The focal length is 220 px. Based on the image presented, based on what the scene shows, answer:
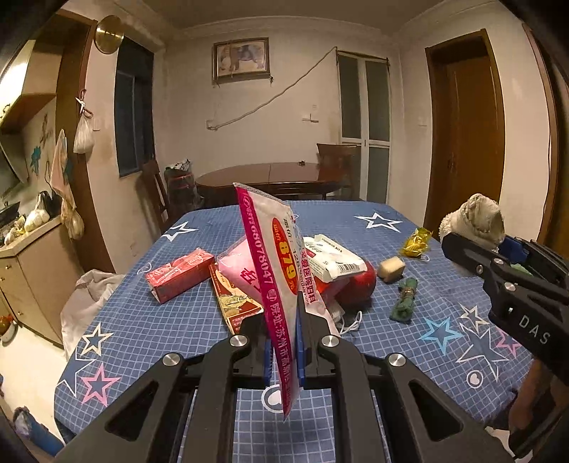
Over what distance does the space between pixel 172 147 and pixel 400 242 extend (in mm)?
2396

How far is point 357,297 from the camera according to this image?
0.944 feet

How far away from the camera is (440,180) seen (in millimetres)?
1685

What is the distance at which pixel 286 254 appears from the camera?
101 millimetres

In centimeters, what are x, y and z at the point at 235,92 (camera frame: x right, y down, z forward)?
(-49.8, -153.9, 181.6)

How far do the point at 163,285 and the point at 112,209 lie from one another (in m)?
1.331

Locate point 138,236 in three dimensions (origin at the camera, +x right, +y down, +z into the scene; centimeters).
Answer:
(-119.8, -4.9, 150.7)

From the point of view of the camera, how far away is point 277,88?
182.4 centimetres

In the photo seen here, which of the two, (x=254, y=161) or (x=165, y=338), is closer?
(x=165, y=338)

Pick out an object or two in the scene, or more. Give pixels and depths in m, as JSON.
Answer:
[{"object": "white wipes pack", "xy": [333, 258], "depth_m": 0.260}, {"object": "flat snack carton", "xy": [234, 303], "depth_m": 0.301}, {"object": "beige sponge", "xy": [391, 269], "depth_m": 0.355}, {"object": "green rag", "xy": [405, 299], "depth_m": 0.288}, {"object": "red box", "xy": [179, 274], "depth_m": 0.342}, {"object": "blue star-patterned table", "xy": [170, 321], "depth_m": 0.291}]

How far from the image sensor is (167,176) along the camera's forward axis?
1922mm

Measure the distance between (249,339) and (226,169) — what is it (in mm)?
1956

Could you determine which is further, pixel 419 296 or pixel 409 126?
pixel 409 126

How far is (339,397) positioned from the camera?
0.165 ft

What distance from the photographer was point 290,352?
0.085 m

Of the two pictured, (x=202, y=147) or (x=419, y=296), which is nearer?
(x=419, y=296)

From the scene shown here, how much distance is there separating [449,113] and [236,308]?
240.6 centimetres

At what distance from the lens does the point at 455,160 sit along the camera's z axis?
4.928 ft
